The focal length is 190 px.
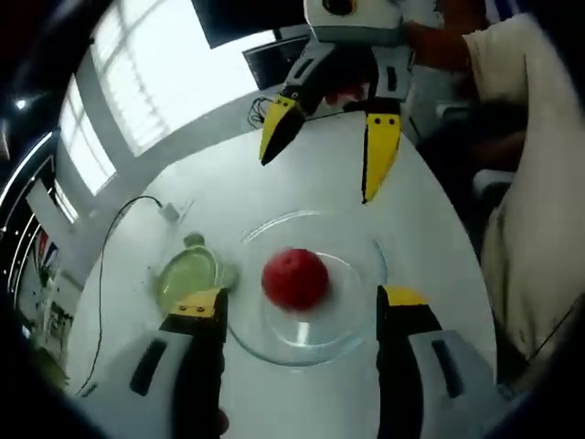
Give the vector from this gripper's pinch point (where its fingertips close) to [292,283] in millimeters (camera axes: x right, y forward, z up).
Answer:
(-3, 44, -18)

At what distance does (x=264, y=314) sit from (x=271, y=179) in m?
0.291

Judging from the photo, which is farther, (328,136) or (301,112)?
(328,136)

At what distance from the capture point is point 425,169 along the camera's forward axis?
11.69 inches

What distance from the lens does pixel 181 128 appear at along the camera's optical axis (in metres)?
1.260

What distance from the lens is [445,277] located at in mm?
163

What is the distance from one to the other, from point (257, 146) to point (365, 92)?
20.42 inches

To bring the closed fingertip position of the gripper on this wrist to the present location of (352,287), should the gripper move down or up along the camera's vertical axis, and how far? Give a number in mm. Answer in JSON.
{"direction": "down", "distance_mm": 39}

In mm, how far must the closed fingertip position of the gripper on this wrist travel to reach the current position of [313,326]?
97

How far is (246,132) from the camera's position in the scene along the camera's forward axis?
4.086ft

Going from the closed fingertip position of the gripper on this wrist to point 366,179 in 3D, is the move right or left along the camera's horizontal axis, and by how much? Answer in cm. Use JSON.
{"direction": "right", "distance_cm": 4.2}

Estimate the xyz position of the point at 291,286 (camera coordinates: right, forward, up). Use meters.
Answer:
(-0.007, 0.168, -0.071)

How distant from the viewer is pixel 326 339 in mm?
165

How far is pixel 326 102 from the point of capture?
0.160 meters

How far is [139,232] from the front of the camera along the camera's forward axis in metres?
0.473

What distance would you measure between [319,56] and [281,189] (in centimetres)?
27.5

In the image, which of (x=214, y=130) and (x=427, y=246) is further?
(x=214, y=130)

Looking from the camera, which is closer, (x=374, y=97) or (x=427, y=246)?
(x=374, y=97)

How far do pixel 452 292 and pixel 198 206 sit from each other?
1.735 feet

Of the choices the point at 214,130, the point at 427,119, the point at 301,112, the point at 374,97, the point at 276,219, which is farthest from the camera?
the point at 214,130

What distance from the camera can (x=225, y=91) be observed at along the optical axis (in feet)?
3.476

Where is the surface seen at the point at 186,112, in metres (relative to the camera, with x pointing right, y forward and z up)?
(-0.860, 1.172, 0.737)

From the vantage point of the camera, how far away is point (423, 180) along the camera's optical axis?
0.279 metres

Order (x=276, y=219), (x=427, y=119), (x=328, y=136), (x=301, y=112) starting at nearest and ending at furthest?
(x=301, y=112) < (x=276, y=219) < (x=328, y=136) < (x=427, y=119)

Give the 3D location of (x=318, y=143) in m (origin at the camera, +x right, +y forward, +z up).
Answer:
(0.053, 0.493, 0.175)

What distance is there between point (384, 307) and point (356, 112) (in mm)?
677

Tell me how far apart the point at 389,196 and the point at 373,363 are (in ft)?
0.778
